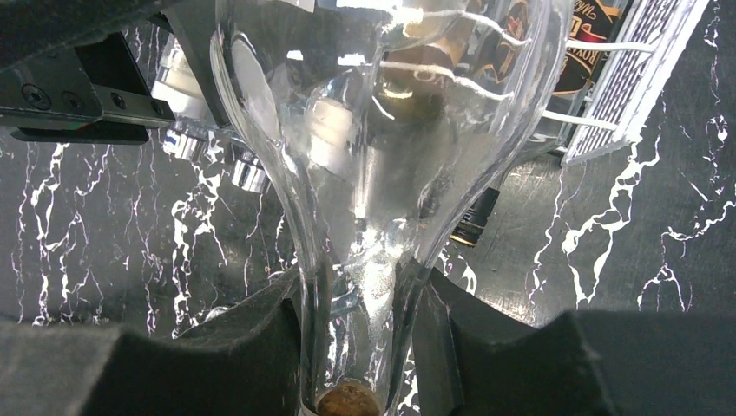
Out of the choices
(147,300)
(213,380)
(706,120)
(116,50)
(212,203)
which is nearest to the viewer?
(213,380)

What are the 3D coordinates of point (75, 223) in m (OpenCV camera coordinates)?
(-0.356, 0.014, 0.452)

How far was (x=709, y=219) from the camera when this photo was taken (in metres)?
0.285

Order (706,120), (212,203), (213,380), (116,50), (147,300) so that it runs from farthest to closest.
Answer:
(147,300) > (212,203) > (706,120) > (116,50) > (213,380)

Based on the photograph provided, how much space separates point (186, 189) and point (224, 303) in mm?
131

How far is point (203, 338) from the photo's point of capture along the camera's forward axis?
67 mm

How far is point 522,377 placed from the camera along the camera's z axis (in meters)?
0.045

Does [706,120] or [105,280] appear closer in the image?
[706,120]

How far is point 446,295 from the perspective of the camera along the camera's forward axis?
0.097m

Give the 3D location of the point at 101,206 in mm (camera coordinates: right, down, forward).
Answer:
(-316, -6, 440)

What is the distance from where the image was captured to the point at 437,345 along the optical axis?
8.0cm

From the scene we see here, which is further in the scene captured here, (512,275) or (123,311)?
(123,311)

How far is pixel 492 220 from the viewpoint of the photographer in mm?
327

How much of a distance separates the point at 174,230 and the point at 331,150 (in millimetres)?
389

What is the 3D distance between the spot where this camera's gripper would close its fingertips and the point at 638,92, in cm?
15.4

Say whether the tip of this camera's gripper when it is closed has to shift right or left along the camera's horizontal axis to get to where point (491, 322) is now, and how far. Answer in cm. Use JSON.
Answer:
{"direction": "right", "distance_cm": 2.7}

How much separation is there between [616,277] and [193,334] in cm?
33.2

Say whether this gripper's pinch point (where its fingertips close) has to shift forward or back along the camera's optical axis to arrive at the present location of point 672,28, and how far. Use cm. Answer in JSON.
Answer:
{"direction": "forward", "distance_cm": 2.2}

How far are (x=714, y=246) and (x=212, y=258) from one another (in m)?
0.450

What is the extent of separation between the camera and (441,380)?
7.7 centimetres

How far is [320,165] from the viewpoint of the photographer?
8.6cm

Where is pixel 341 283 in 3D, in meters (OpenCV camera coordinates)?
(-0.007, 0.018, 0.094)

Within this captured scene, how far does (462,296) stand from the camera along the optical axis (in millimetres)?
96

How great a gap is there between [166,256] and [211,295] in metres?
0.071

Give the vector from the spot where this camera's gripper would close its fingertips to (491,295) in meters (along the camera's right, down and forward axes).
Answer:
(0.110, 0.054, 0.181)

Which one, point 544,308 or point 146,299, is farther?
point 146,299

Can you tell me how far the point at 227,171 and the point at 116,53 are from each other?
0.839 feet
